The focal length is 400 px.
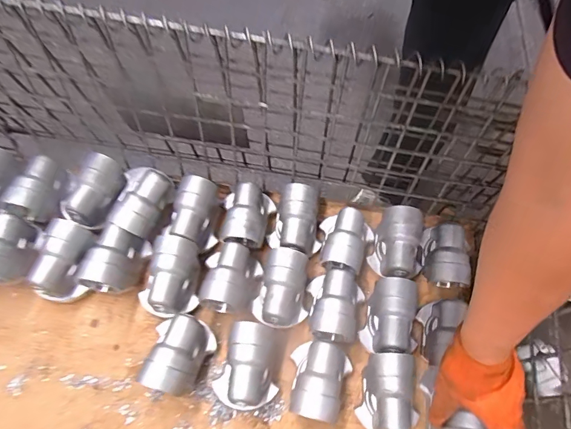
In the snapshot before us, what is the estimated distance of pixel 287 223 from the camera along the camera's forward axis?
71.9 cm

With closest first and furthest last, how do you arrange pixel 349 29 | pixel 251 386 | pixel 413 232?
pixel 251 386
pixel 413 232
pixel 349 29

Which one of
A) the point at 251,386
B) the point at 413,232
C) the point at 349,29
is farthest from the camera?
the point at 349,29

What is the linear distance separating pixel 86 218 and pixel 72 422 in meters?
0.342

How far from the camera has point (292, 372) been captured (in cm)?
68.1

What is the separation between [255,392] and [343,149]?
0.451 m

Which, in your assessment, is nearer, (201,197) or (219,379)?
(219,379)

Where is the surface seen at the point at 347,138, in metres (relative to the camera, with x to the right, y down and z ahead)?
(0.111, -0.133, 0.721)

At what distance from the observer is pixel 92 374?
2.209ft

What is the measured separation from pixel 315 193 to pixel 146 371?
1.313ft

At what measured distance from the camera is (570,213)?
27.6 cm

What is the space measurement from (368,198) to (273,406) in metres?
0.497

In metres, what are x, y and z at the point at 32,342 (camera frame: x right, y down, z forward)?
(-0.433, 0.221, 0.705)

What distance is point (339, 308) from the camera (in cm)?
65.1

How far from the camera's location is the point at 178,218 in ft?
2.396

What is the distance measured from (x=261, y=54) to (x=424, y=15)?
299mm

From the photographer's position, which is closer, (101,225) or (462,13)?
(462,13)

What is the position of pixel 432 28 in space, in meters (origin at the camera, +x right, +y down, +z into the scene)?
(0.236, -0.299, 0.655)

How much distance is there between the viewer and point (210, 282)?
0.648 metres

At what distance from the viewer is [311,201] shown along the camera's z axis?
733 millimetres

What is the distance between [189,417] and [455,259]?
51.7cm

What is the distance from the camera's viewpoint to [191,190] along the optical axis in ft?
2.466
